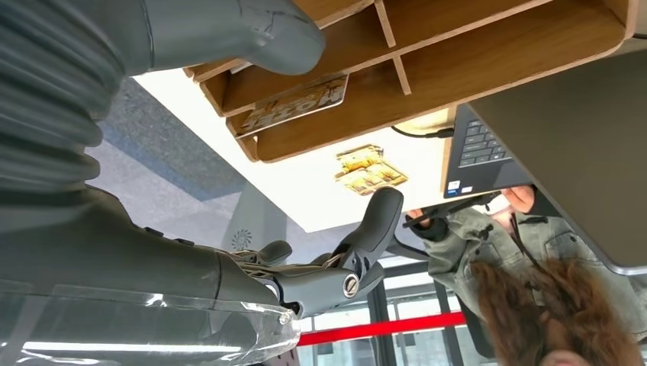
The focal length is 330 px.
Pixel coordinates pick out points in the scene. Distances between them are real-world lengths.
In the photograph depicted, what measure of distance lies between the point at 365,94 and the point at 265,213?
1.178m

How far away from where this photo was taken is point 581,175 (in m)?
0.194

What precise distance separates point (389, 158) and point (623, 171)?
0.948 feet

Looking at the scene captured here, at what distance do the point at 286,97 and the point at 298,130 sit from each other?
29 mm

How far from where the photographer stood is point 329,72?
0.550 ft

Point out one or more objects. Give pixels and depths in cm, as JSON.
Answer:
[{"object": "tray", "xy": [487, 53], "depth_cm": 17.2}, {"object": "printed card", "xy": [294, 104], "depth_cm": 16.0}]

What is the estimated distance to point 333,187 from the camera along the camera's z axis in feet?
1.699

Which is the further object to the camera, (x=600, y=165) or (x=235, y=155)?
(x=235, y=155)

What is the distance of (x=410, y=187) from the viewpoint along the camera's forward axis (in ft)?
1.761

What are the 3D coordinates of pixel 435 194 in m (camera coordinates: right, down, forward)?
(0.193, 0.012, 0.566)

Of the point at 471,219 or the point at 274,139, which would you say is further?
the point at 471,219

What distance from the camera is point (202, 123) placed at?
370 mm

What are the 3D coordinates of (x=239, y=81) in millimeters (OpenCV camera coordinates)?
(-49, -62, 193)

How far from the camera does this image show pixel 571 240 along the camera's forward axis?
71.6 centimetres

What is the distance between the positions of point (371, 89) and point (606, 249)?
14.1 cm

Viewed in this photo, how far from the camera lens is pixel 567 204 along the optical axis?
18.1 centimetres

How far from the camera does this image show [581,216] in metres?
0.172
